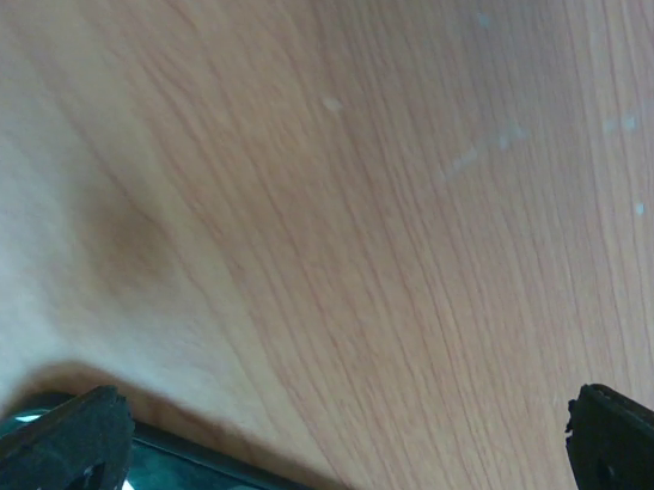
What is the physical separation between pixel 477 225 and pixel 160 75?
0.353 ft

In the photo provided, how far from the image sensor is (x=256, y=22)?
0.121 m

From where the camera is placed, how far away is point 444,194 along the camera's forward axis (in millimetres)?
151

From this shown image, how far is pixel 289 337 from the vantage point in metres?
0.146

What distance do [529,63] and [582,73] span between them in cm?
2.4

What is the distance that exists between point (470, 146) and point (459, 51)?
0.029 meters

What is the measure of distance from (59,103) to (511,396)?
0.593 feet

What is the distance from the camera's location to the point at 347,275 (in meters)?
0.147

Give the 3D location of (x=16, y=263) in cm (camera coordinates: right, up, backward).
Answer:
(-7.7, -0.5, -11.7)

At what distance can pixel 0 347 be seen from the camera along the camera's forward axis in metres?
0.120

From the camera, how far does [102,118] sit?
115 mm

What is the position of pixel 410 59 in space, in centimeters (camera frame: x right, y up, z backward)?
(2.5, 5.5, -13.6)

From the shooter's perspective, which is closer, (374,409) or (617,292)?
(374,409)

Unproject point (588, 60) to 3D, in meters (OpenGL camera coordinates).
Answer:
(0.090, 0.064, -0.157)

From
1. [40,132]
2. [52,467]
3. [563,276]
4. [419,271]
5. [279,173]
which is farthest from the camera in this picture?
[563,276]

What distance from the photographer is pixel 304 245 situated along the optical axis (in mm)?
140

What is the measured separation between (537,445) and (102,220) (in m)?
0.189

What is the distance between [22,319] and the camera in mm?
120

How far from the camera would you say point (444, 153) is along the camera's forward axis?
0.483ft

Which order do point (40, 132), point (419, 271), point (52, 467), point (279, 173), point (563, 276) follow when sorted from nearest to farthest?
point (52, 467) < point (40, 132) < point (279, 173) < point (419, 271) < point (563, 276)

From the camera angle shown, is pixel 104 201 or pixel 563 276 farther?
pixel 563 276

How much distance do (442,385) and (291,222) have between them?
3.36 inches

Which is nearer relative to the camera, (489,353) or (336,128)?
(336,128)
